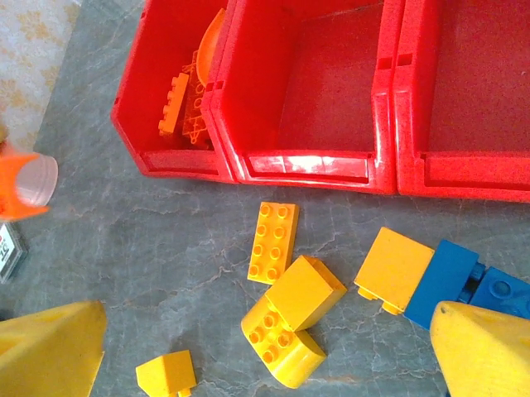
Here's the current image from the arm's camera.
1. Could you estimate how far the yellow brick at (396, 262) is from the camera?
Maybe 18.5 cm.
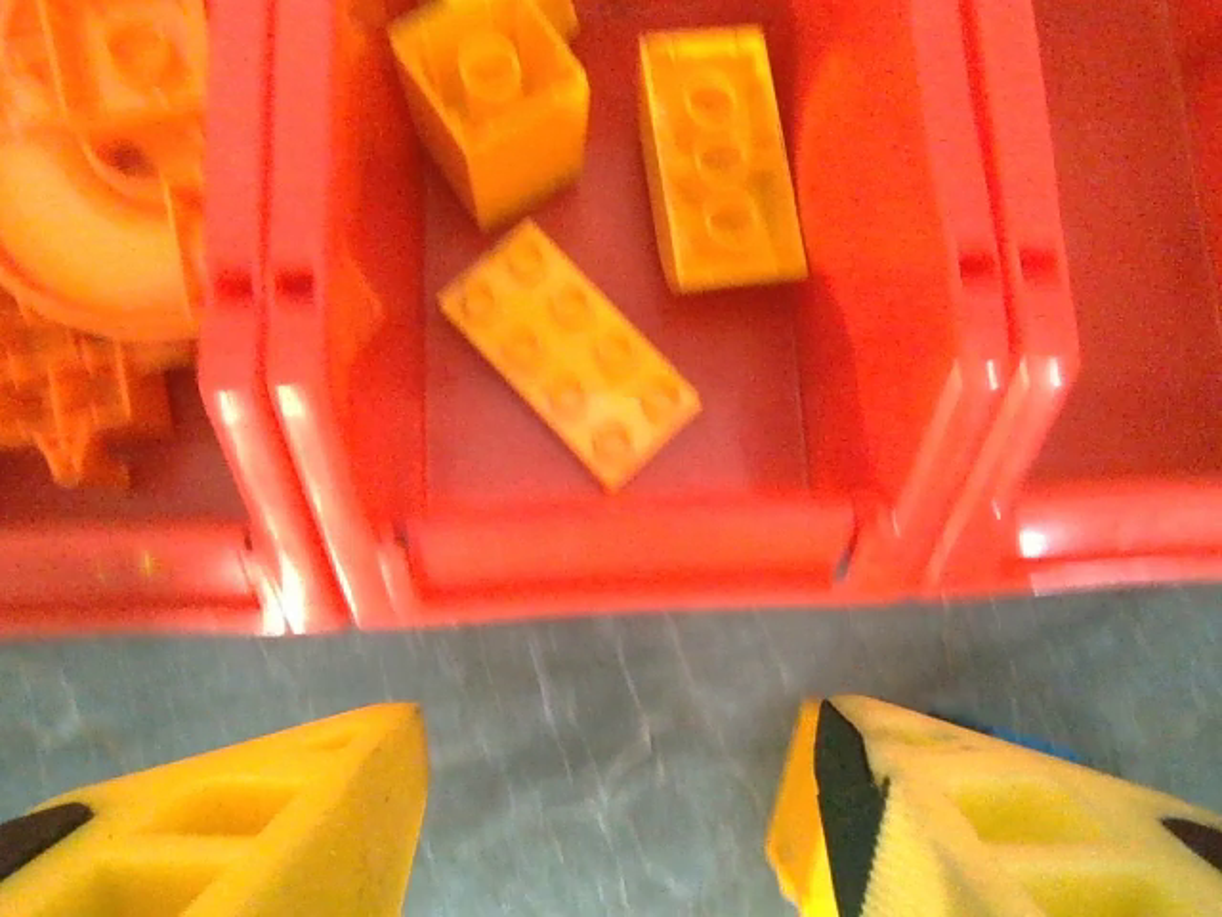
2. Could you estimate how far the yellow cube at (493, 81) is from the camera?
Maybe 16.2 cm.
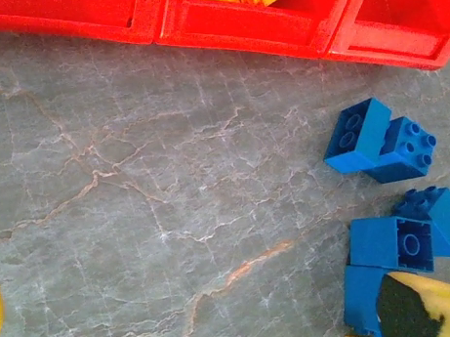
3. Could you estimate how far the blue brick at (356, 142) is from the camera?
Maybe 26.6 cm.
